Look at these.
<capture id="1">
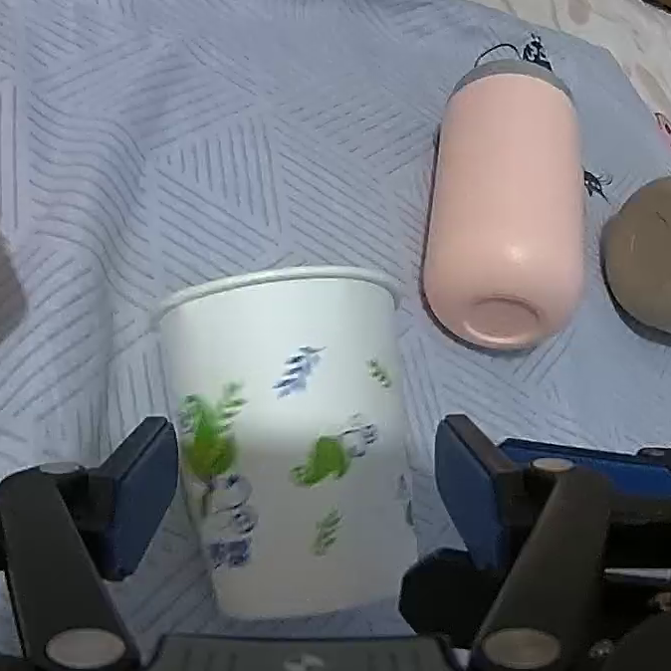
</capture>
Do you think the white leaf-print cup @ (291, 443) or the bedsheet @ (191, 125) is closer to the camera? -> the white leaf-print cup
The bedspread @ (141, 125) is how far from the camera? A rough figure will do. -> around 255 mm
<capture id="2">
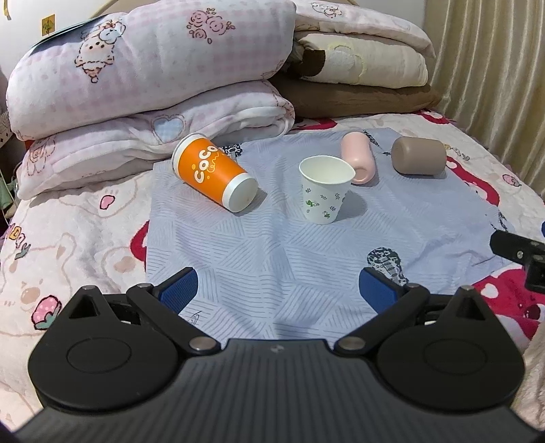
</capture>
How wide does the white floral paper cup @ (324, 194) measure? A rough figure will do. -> around 63 mm
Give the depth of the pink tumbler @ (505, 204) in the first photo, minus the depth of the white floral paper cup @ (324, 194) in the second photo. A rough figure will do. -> -67 mm
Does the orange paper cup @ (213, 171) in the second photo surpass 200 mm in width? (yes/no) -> no
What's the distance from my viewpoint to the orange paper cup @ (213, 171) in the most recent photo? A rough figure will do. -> around 357 mm
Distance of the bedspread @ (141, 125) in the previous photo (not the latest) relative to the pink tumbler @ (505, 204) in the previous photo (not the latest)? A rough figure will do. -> around 132 mm
